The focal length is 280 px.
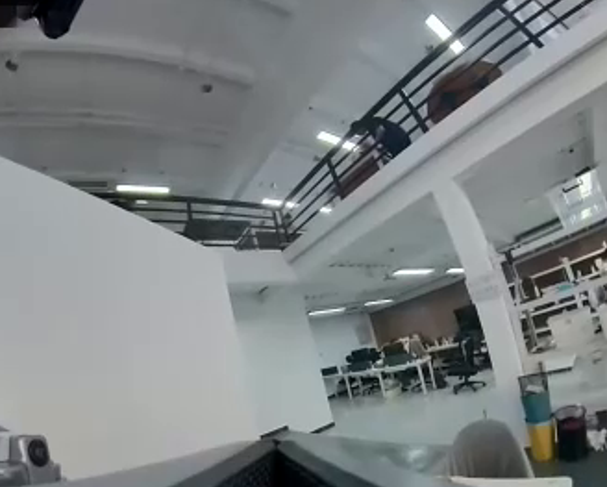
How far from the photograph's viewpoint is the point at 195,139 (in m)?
5.796

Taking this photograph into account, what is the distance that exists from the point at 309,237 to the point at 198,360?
100.83 inches

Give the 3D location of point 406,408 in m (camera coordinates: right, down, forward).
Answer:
(1.930, 2.891, 4.344)

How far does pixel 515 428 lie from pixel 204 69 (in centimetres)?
625.2

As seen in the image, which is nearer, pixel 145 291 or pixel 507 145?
pixel 145 291

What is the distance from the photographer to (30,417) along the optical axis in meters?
0.701

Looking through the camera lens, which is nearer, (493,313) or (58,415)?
(58,415)

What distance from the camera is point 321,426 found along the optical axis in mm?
4347

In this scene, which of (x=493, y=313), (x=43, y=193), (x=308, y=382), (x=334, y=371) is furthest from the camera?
(x=334, y=371)

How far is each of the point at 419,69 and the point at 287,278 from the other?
120.81 inches

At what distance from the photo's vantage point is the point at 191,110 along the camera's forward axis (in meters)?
5.162

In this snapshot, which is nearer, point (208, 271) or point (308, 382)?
point (208, 271)

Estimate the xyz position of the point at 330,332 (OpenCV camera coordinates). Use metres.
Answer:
(0.634, 2.008, 6.154)

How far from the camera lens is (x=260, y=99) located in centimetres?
505.7

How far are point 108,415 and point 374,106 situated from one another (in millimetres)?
3745

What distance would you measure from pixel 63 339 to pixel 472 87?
3.766 meters

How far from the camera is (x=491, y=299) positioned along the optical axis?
78.45 inches

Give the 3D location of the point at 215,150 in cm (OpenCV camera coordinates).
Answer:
(-195.3, -215.4, 626.3)

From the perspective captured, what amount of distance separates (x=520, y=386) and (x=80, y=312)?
2.843 m

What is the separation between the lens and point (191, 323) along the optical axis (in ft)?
4.860

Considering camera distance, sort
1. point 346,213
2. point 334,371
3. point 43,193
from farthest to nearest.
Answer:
point 334,371, point 346,213, point 43,193

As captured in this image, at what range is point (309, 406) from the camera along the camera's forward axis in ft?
14.627

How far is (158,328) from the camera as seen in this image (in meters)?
1.320
